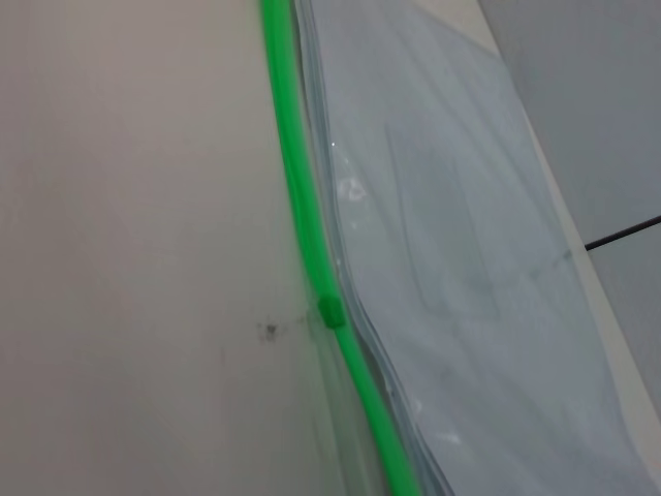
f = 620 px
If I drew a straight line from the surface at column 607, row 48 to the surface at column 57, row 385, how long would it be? 40.0 cm
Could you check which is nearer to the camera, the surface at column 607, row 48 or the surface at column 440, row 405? The surface at column 440, row 405
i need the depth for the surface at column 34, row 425 14.1 cm
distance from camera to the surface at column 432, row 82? 34.6 cm
